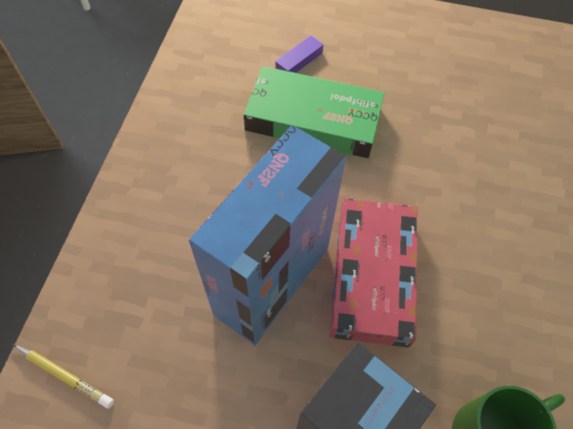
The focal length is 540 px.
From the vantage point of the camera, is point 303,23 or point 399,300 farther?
point 303,23

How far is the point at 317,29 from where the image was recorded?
0.874 m

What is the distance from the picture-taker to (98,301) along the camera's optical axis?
65.0 centimetres

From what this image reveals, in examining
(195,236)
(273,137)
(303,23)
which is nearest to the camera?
(195,236)

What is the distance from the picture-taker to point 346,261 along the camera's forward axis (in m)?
0.639

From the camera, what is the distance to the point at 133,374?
23.99 inches

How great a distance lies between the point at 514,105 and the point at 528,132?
1.99 inches

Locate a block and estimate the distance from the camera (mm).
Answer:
(300, 55), 820 mm

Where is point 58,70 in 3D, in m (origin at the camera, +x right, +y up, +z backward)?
(-0.848, 0.538, -2.015)

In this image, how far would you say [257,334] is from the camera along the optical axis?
602 millimetres

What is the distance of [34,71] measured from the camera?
201.1 centimetres

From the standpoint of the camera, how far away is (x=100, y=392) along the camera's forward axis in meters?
0.592

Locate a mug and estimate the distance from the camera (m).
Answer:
(508, 410), 0.585 m

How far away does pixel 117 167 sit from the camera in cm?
74.1

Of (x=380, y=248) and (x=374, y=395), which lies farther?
(x=380, y=248)

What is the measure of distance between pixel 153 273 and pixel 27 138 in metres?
1.340

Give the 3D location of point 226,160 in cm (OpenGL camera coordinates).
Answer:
(-8.2, 7.5, -75.0)

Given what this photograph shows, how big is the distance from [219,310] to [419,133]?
0.389 metres

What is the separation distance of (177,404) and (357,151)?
397 millimetres
